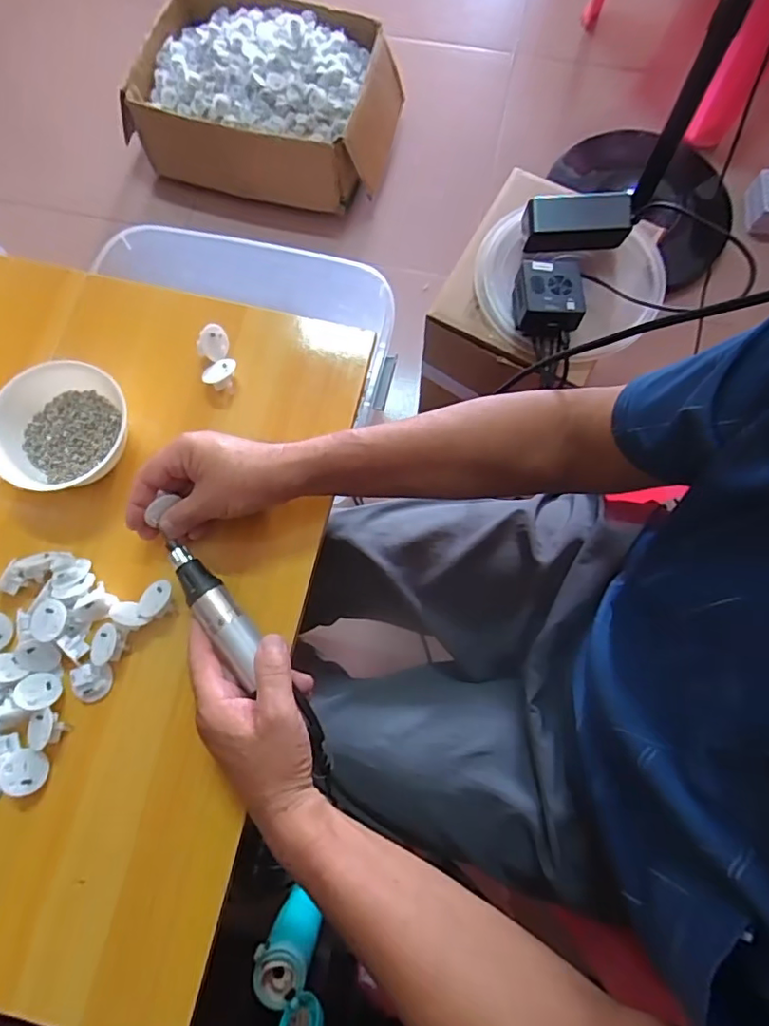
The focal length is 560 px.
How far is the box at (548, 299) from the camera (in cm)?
72.0
